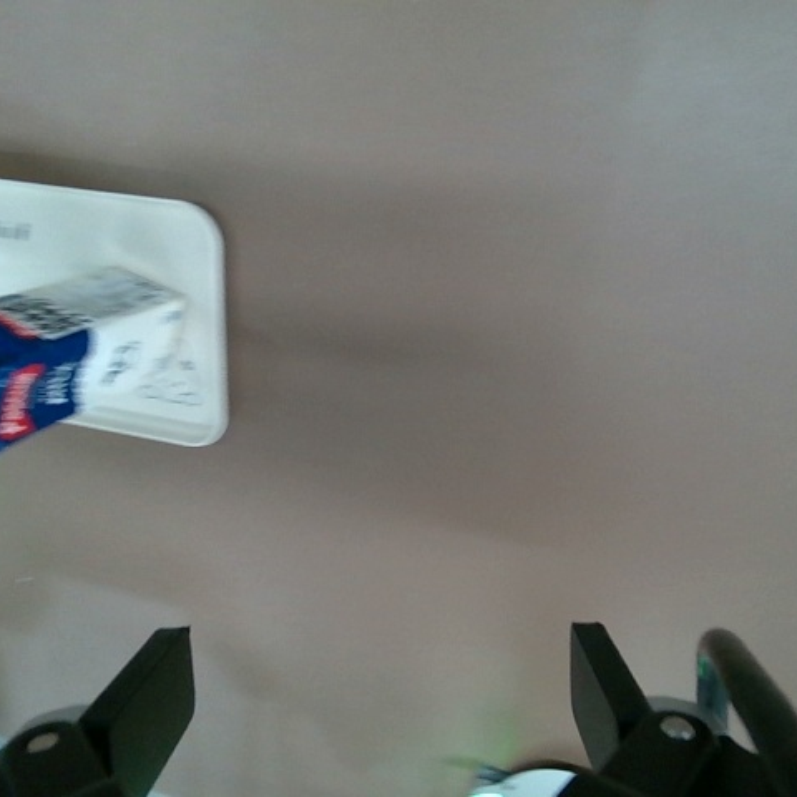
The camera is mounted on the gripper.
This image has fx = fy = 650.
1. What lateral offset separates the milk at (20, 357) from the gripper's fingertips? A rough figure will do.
Left by 24cm.
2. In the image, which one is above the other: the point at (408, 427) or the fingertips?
The point at (408, 427).
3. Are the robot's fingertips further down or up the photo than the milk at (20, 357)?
Down.
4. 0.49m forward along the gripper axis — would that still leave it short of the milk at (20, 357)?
No.
